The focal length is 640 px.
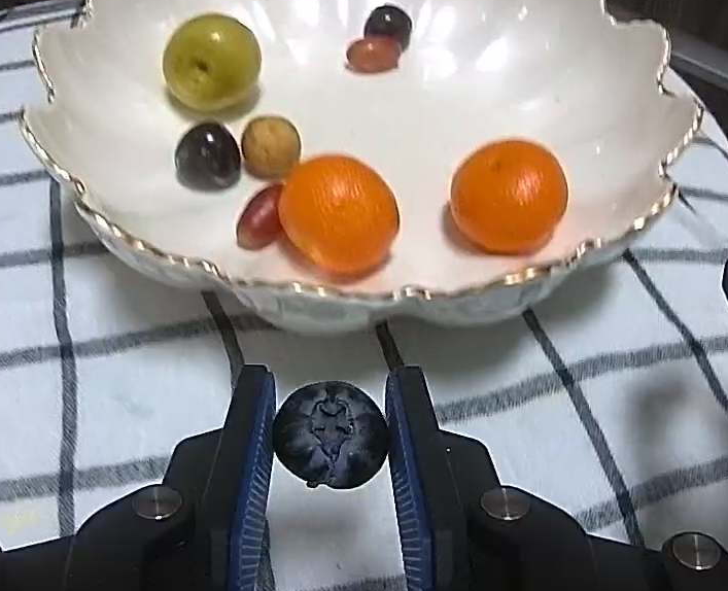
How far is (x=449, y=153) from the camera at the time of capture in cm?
29.0

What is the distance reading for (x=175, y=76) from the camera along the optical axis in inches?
10.65

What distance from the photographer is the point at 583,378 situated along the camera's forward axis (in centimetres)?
22.6

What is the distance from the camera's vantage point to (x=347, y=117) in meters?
0.301

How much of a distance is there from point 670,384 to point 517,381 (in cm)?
6.3

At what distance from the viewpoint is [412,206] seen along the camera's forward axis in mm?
266

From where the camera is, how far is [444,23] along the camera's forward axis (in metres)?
0.334

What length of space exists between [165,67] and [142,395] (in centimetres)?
15.6

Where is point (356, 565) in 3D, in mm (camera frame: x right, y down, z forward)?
(-1, 83, 182)

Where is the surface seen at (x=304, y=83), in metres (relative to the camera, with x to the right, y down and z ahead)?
(-0.031, -0.110, 0.315)

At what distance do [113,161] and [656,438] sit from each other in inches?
9.43

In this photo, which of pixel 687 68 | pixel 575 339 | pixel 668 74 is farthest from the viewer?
pixel 687 68

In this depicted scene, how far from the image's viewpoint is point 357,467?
115 mm

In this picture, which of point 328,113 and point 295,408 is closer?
point 295,408

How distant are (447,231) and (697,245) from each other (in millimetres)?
122

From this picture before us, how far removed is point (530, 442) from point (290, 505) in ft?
0.274

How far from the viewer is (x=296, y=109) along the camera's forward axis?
30.2 cm

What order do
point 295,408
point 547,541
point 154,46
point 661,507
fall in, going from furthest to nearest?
point 154,46 → point 661,507 → point 295,408 → point 547,541

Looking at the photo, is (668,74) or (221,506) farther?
(668,74)

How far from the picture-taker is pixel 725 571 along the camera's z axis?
0.063 metres

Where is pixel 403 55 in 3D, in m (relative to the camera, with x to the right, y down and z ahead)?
(0.023, -0.133, 0.334)

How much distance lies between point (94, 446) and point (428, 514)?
154mm
